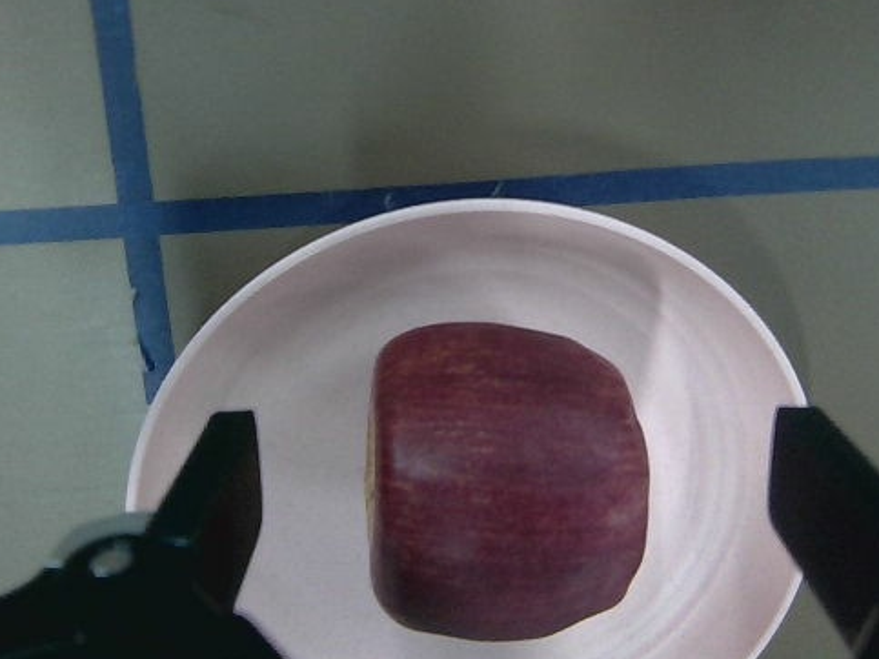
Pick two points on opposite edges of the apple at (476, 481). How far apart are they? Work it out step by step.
True span ≈ 6.2 cm
Edge pixels: (374, 480), (649, 483)
Apparent span = √((649 − 374)² + (483 − 480)²) = 275 px
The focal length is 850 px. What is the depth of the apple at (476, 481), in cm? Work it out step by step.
Distance = focal length × true span / apparent span = 850 × 6.2 / 275 = 19.2 cm
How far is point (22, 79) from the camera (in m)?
0.227
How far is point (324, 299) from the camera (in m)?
0.239
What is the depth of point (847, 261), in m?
0.257
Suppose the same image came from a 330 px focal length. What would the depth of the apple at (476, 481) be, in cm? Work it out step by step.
Distance = focal length × true span / apparent span = 330 × 6.2 / 275 = 7.4 cm
